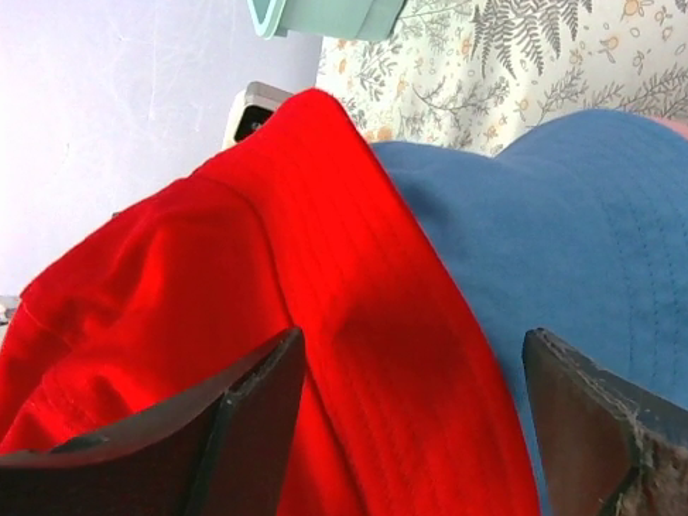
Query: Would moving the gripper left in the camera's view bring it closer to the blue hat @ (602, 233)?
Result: no
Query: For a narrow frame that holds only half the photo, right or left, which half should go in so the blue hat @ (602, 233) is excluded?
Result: left
